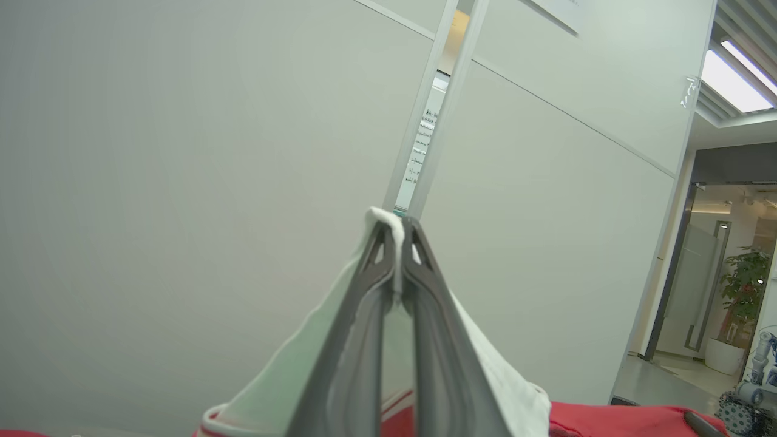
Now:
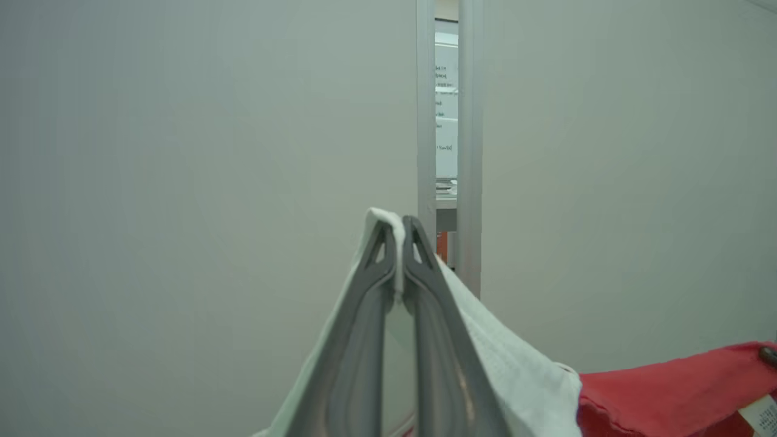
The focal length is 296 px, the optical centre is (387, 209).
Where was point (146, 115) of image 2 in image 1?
[231, 132]
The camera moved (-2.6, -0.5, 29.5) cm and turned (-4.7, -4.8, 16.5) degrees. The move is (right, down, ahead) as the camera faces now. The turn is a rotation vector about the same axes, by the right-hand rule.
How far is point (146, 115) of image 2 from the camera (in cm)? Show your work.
In image 1: (231, 132)
Lens distortion: too large to triangulate
Depth ≈ 36.0 cm
